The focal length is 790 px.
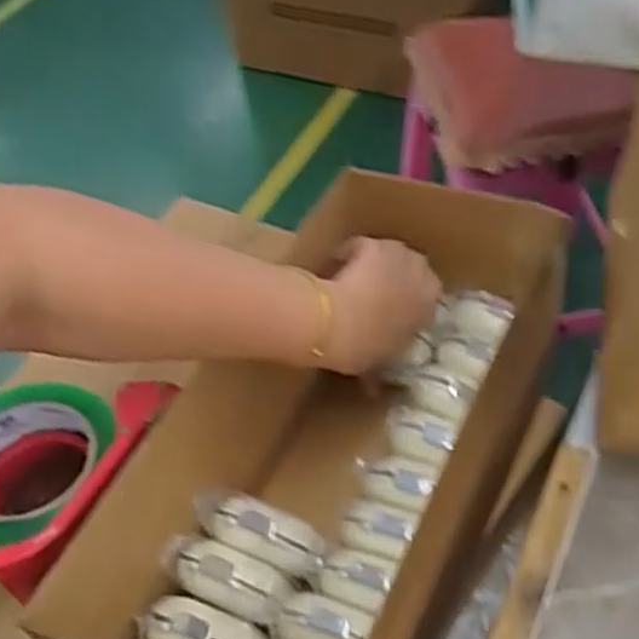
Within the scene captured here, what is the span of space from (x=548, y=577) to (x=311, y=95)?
86.83 inches

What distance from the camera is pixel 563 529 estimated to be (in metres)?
0.41

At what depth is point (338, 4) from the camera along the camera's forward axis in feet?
5.97

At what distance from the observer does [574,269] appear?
120.1cm

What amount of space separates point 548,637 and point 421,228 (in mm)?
320

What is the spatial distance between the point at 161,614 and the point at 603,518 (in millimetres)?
265

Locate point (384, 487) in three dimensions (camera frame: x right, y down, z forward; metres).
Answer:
(0.044, 0.112, 0.517)

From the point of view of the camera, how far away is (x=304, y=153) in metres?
2.16

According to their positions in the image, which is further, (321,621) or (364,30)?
(364,30)

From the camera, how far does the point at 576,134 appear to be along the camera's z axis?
96.9 centimetres

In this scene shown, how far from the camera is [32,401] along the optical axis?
501 millimetres

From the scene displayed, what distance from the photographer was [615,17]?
0.51 metres

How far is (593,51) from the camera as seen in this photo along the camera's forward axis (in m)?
0.53

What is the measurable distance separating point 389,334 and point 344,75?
1.51 metres

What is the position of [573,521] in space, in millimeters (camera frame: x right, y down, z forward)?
(139, 110, 412)

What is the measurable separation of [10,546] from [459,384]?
0.30 metres

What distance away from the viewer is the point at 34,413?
503mm

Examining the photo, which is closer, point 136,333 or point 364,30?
point 136,333

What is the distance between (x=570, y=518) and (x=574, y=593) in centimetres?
4.1

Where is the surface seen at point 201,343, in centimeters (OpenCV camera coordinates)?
(-6.3, 1.5, 44.4)
